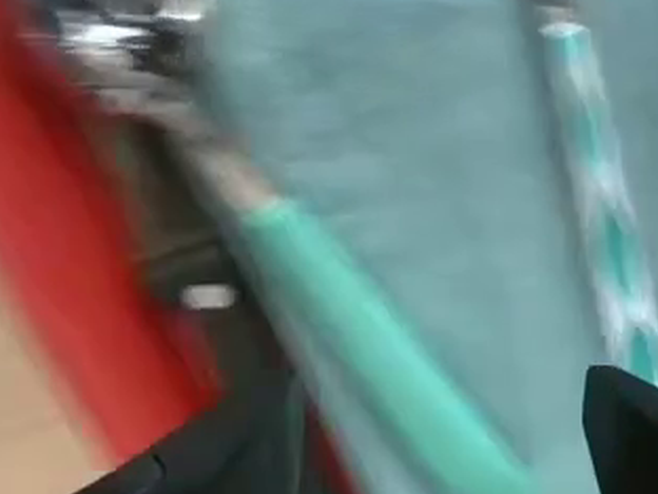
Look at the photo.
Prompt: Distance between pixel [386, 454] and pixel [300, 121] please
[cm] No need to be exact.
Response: 9 cm

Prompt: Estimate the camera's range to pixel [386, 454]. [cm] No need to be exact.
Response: 17 cm

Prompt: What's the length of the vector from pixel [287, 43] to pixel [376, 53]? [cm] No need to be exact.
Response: 2 cm

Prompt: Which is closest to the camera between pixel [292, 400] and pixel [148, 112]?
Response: pixel [292, 400]

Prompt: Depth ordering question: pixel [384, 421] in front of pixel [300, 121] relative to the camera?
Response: no

